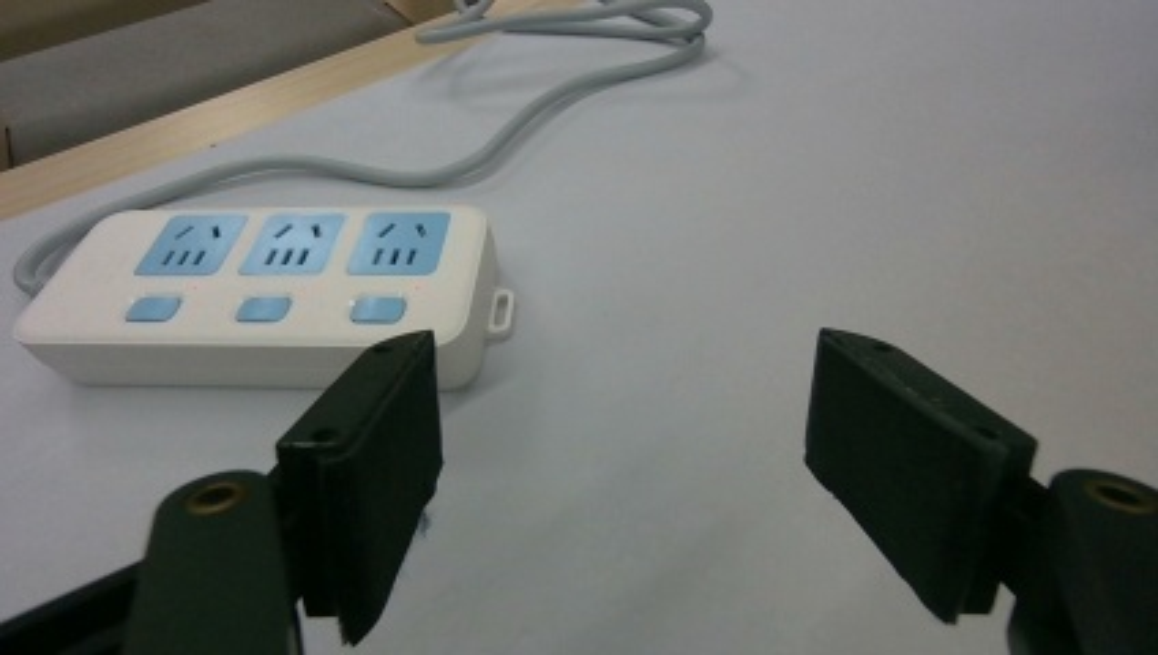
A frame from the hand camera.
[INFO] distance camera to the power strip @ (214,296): 21.3 cm
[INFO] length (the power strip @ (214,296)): 17.5 cm
